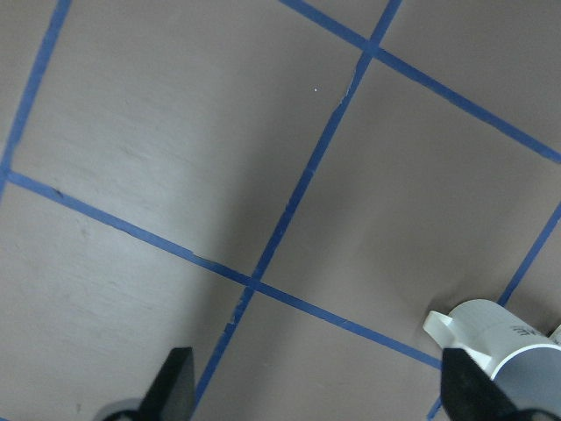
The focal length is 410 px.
Depth reading at the spot at (219, 28)? Roughly is fine.

It's roughly 378 mm from the lens.

From the camera, how far is the spot at (146, 139)? Roughly is fine.

Depth: 390 mm.

Estimate how far from the lens the spot at (237, 183) is. Roughly is fine.

Around 403 mm.

How far away does the spot at (159, 317) sit from the point where this was shot? Roughly is fine.

Somewhere near 419 mm.

I need to know: is the spot at (432, 230) over 700 mm from the camera? Reply YES or NO.

NO

Give me the depth of the spot at (364, 231). Roughly is fine.

Roughly 421 mm from the viewpoint.

In this picture, how far from the camera is the spot at (143, 28)? Roughly is fine.

Looks like 373 mm.

